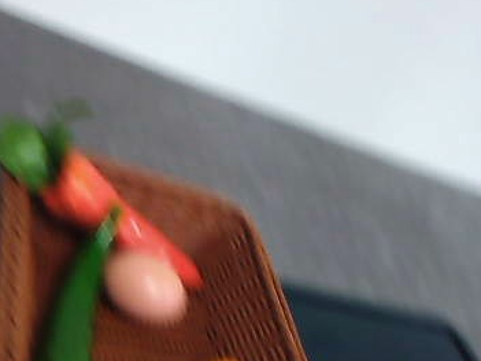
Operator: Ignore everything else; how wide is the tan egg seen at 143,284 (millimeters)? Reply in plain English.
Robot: About 58mm, judging by the image.
